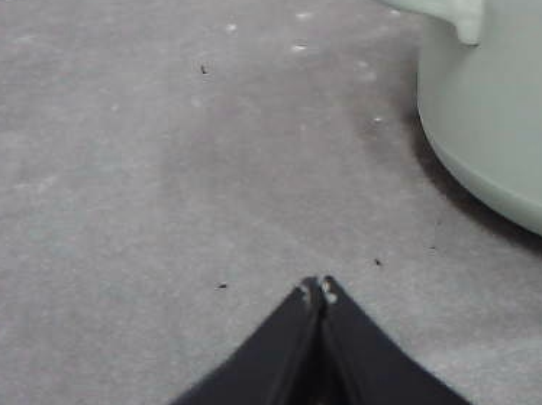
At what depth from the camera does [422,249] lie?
314 millimetres

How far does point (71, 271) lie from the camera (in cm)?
33.6

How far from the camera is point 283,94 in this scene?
465 mm

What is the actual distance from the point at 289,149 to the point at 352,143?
39 millimetres

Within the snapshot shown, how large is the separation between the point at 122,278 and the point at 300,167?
0.399 feet

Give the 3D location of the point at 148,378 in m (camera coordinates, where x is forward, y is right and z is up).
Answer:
(0.275, -0.049, -0.071)

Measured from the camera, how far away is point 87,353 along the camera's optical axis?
29.1 cm

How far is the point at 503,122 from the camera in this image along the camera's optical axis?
27.2 cm

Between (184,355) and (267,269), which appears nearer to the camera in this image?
(184,355)

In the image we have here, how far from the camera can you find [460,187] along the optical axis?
0.35m

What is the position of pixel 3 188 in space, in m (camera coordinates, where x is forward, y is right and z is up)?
(0.407, -0.159, 0.009)

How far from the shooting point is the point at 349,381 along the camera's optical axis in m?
0.09

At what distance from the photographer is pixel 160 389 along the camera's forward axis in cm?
27.0

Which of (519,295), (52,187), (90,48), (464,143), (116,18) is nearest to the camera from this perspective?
(519,295)

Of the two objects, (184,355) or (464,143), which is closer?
(184,355)

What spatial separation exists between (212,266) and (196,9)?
379mm

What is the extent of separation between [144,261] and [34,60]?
0.31 m

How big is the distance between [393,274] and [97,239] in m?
0.16

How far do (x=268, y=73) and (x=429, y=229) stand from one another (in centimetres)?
22.1

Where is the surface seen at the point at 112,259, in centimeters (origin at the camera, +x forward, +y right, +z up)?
(34.0, -7.9, -2.8)

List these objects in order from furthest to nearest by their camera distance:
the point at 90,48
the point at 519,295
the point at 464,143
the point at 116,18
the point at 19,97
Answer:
the point at 116,18, the point at 90,48, the point at 19,97, the point at 464,143, the point at 519,295

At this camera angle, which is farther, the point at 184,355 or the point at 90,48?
the point at 90,48

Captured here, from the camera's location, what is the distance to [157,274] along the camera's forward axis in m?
0.33
